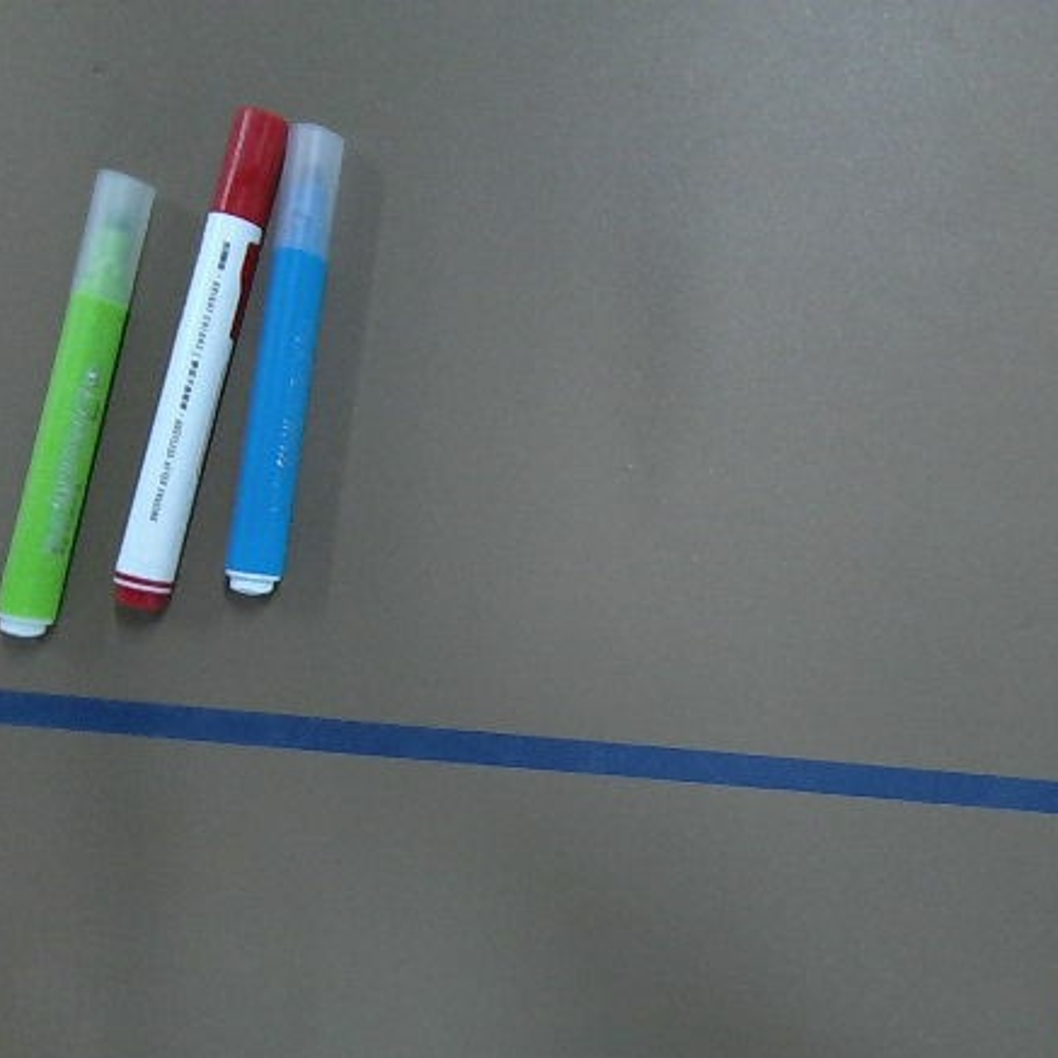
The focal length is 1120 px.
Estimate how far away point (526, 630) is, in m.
0.335
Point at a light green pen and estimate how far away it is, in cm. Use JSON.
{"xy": [122, 199], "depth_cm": 32.0}
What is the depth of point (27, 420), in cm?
32.6
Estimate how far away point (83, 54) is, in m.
0.324
